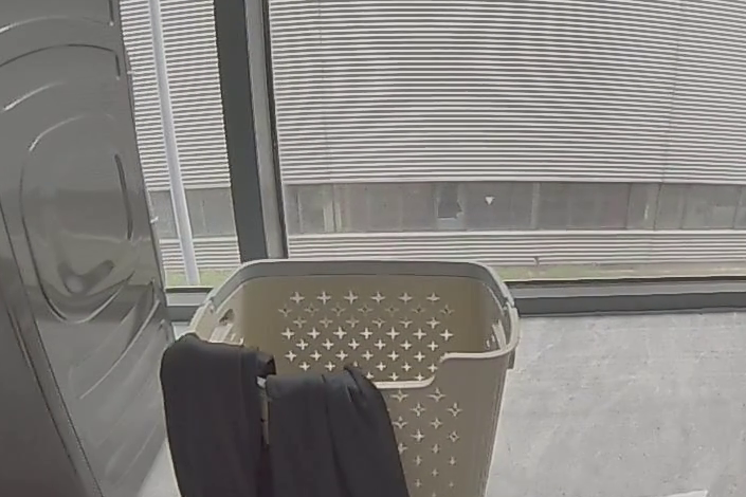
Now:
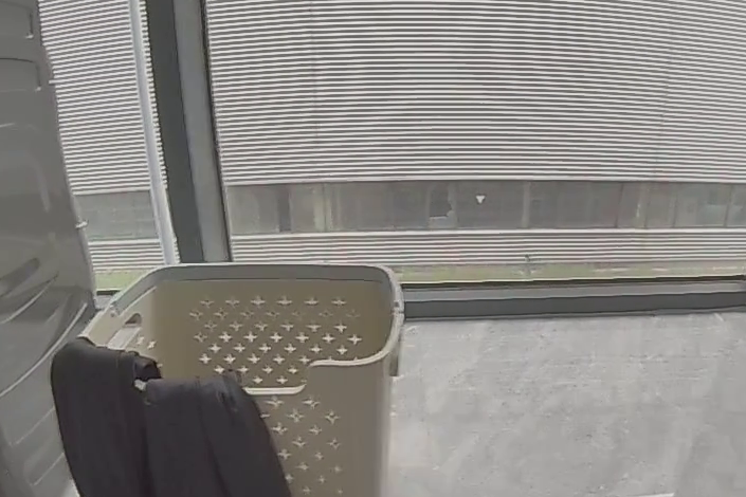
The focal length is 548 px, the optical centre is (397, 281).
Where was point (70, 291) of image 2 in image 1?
[143, 289]
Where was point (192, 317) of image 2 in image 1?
[281, 314]
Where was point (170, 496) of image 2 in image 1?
[288, 494]
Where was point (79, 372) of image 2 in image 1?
[197, 369]
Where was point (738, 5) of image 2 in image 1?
out of view
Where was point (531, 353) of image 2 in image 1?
[590, 350]
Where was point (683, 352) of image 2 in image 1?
[732, 349]
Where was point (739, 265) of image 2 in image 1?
out of view
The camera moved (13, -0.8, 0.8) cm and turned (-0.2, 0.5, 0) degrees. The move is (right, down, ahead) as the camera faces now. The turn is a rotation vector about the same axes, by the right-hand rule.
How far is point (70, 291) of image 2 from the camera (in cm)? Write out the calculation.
Same point in image 1: (143, 289)
Lens distortion: too large to triangulate
Depth by eye ~ 84.4 cm
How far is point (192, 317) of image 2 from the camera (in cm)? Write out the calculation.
Same point in image 1: (281, 314)
Lens distortion: too large to triangulate
Depth by eye ~ 80.3 cm
